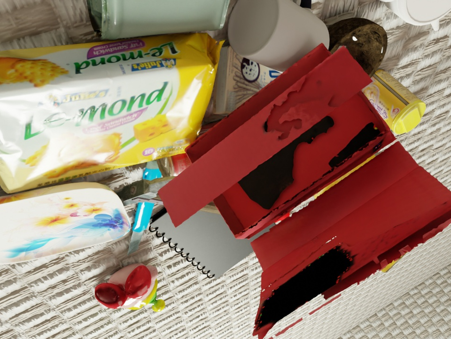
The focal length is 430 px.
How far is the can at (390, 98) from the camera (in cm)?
73.7
